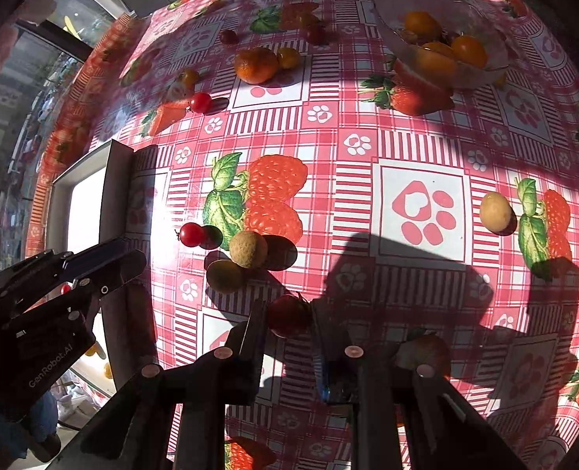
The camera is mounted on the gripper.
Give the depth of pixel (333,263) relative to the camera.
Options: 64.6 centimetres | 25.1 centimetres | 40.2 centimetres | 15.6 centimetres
15.6 centimetres
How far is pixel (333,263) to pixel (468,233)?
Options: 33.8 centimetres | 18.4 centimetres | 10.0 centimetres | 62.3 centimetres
10.0 centimetres
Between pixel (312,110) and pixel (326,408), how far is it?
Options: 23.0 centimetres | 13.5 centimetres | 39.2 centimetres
23.0 centimetres
